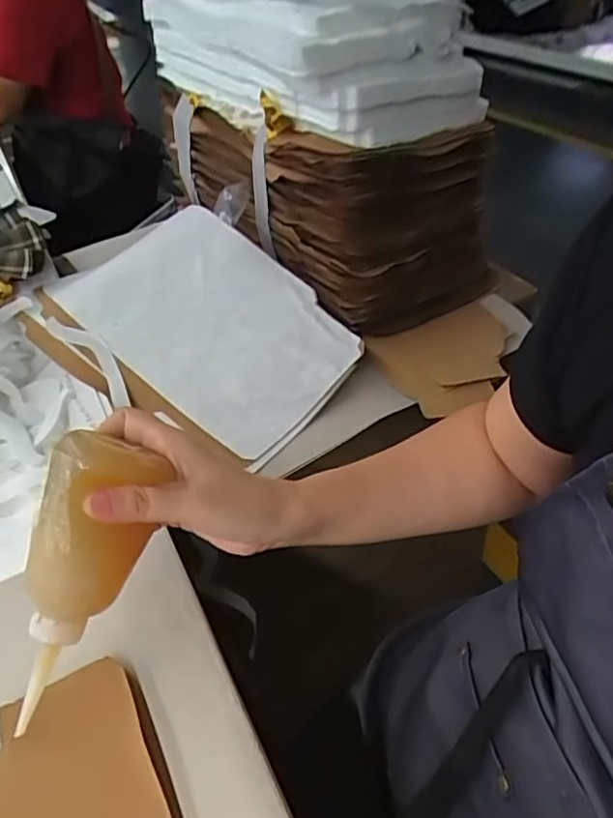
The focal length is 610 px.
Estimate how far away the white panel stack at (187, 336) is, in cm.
61.4
